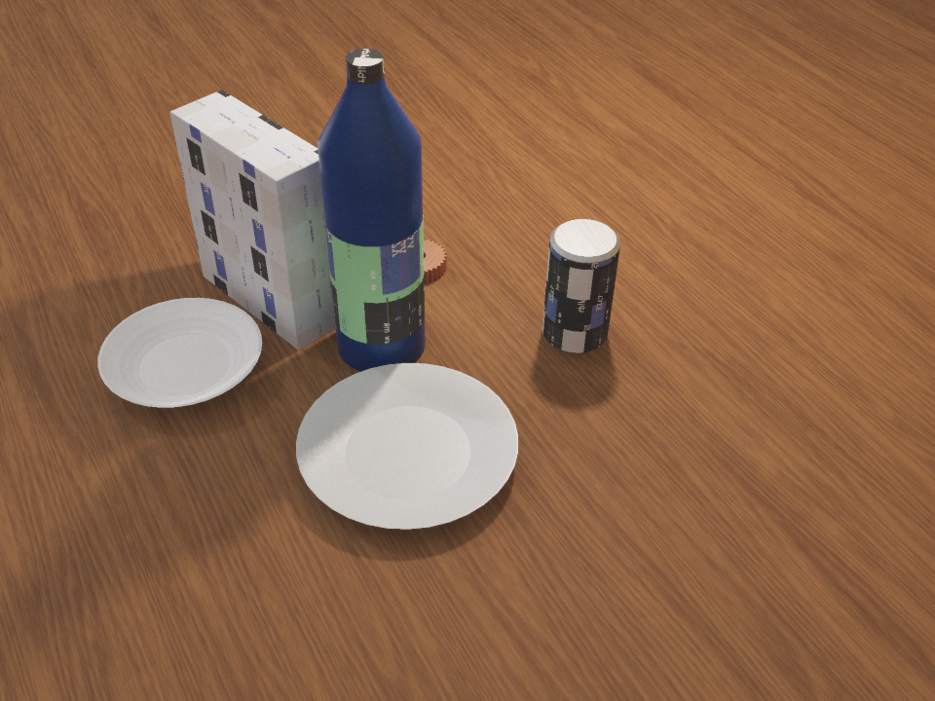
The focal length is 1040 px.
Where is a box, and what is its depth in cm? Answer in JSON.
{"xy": [257, 214], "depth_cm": 95.5}
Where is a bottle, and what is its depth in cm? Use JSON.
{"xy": [373, 220], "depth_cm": 88.7}
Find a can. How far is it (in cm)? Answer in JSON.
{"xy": [579, 285], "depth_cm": 97.3}
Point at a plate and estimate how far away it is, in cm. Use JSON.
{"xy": [407, 446], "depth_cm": 94.0}
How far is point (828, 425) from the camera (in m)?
0.970
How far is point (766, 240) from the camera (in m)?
1.178
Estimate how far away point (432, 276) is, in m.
1.113
